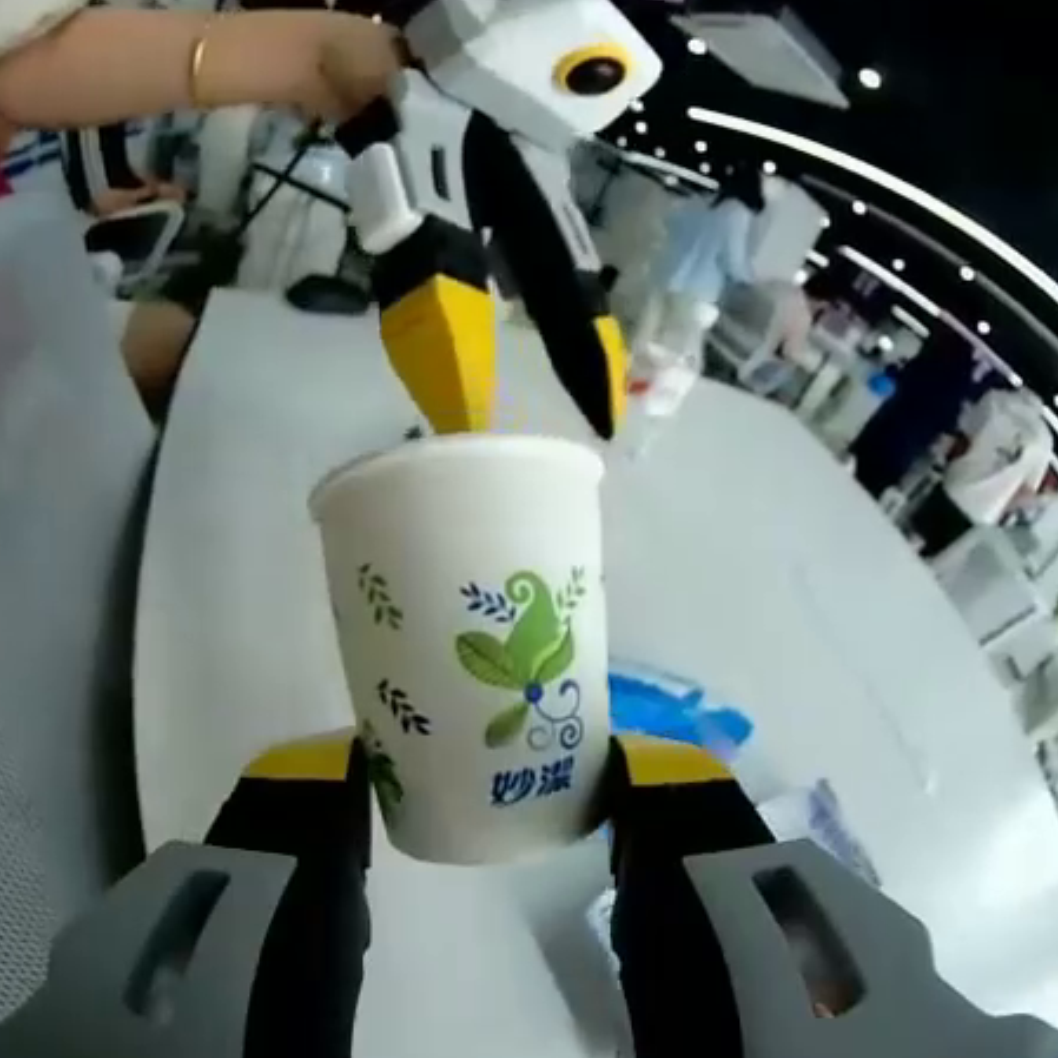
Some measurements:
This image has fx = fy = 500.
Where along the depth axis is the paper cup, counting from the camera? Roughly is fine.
Roughly 8 centimetres from the viewpoint.
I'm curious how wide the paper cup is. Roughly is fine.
Maybe 5 centimetres.
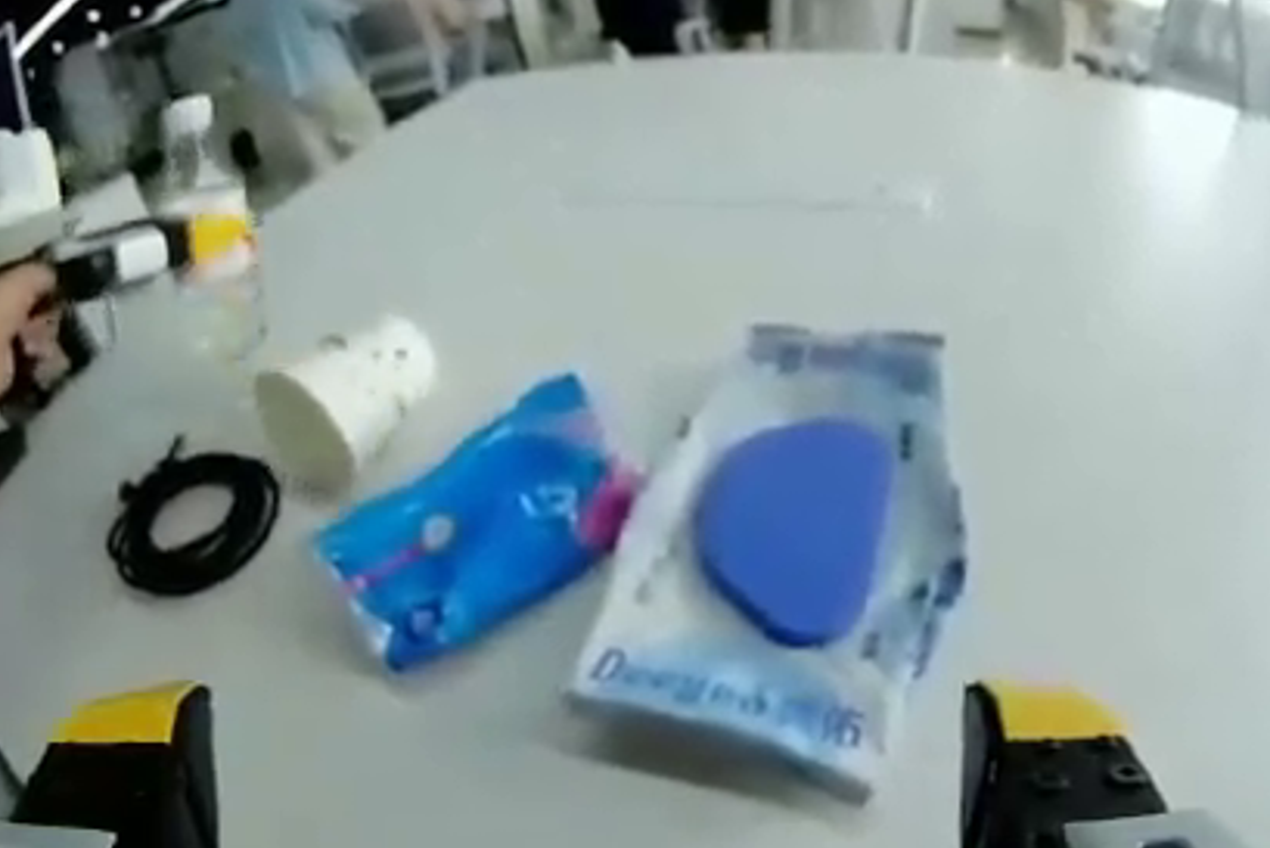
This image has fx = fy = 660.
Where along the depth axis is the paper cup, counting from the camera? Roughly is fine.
Roughly 29 centimetres from the viewpoint.
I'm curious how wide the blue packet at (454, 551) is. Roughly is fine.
Maybe 6 centimetres.
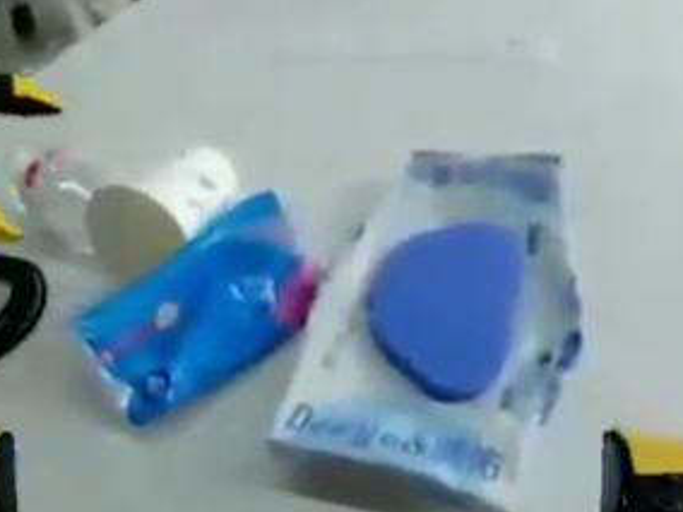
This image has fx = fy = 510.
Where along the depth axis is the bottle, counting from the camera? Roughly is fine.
Roughly 33 centimetres from the viewpoint.
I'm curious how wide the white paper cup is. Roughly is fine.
Maybe 4 centimetres.
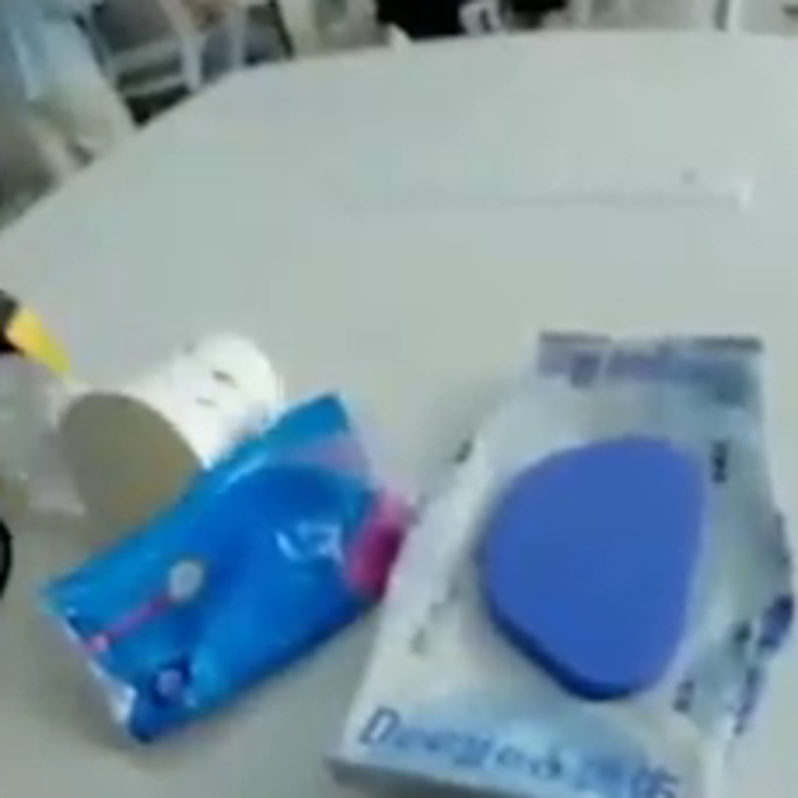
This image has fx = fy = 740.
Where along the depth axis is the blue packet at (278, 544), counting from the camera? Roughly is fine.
Roughly 25 centimetres from the viewpoint.
